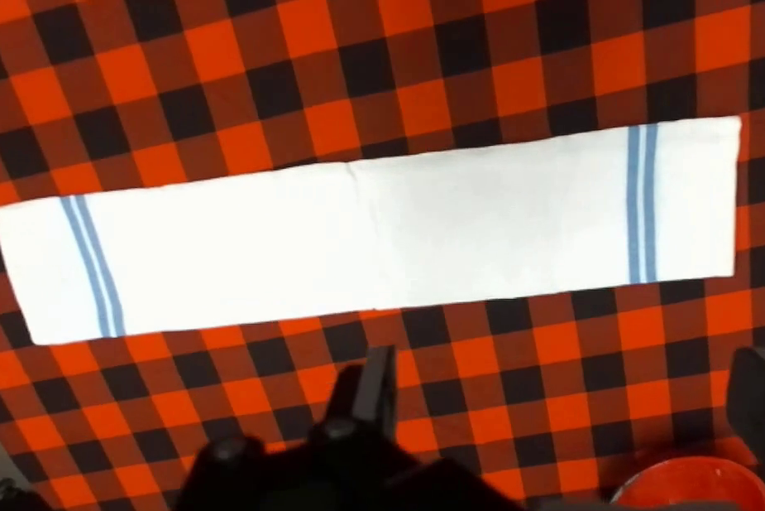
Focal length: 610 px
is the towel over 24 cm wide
No

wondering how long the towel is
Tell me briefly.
67.8 cm, roughly.

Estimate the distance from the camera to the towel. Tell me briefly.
54.3 cm or so.

